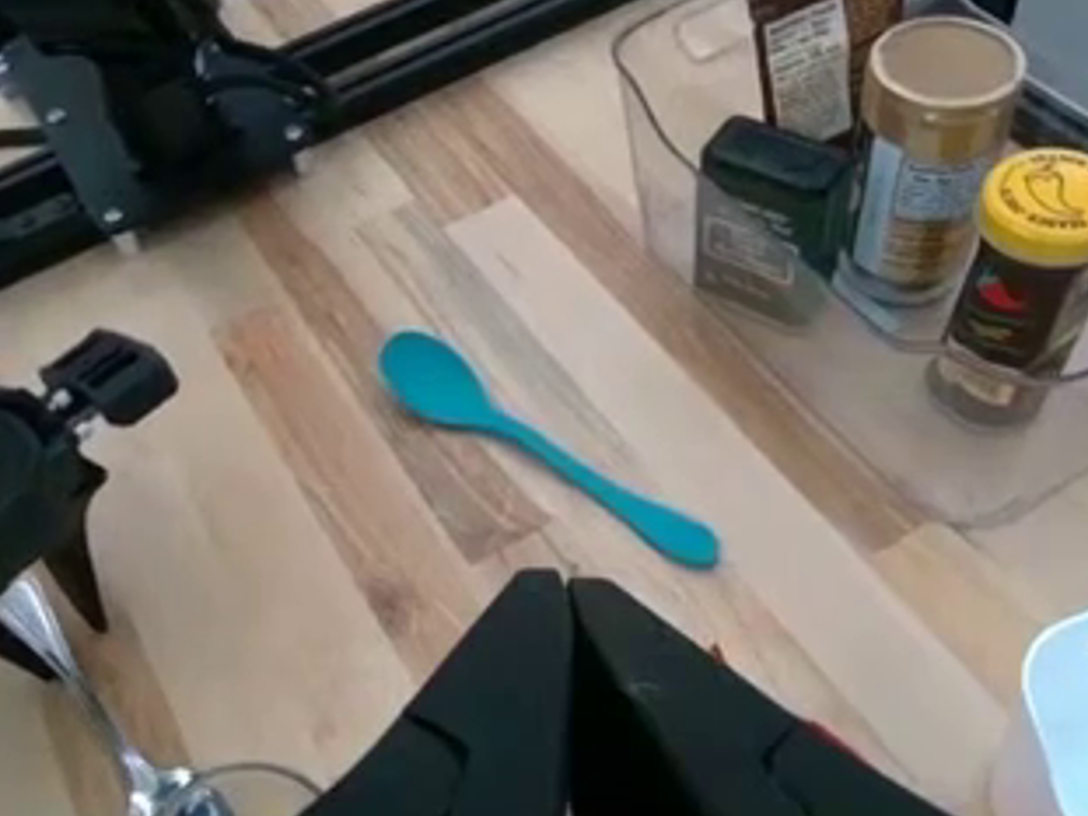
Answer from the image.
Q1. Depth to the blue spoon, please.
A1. About 0.519 m.

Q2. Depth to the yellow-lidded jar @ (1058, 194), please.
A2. About 0.397 m.

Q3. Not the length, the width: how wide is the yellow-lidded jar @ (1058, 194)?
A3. roughly 0.046 m

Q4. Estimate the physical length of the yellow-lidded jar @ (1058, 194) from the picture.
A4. Somewhere around 0.116 m.

